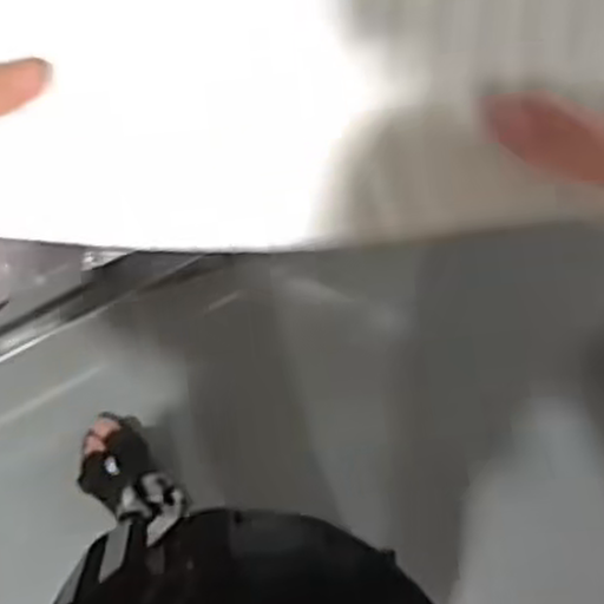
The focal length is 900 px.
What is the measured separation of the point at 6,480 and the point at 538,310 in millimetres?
899

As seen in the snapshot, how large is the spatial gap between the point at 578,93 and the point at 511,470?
4.246 feet

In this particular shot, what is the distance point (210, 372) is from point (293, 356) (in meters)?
0.168

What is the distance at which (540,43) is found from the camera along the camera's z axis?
331 mm

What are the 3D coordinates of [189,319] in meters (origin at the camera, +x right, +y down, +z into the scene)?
(-0.181, 0.026, 1.443)

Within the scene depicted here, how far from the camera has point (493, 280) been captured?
1.525 m

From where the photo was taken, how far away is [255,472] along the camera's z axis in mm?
1495

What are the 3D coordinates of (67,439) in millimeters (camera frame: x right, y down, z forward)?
(-375, 218, 1445)

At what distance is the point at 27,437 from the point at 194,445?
268 mm

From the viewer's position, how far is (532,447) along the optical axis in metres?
1.545

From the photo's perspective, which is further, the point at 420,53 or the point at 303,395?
the point at 303,395

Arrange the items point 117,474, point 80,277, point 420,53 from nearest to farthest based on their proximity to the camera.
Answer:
point 420,53 → point 117,474 → point 80,277

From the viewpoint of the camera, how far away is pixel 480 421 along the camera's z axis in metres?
1.570

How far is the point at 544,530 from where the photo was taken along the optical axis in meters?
1.542

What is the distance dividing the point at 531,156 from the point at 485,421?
1279 millimetres

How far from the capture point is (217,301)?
1.483 meters

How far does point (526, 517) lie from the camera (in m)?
1.550

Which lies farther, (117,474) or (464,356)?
(464,356)

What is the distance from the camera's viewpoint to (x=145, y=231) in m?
0.359

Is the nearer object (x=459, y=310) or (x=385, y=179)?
(x=385, y=179)

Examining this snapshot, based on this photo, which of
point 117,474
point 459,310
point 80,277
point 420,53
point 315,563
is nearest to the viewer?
point 420,53

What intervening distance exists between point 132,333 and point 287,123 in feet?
3.732

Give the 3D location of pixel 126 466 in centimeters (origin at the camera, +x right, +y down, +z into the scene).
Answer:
(-24.7, 22.9, 127.8)
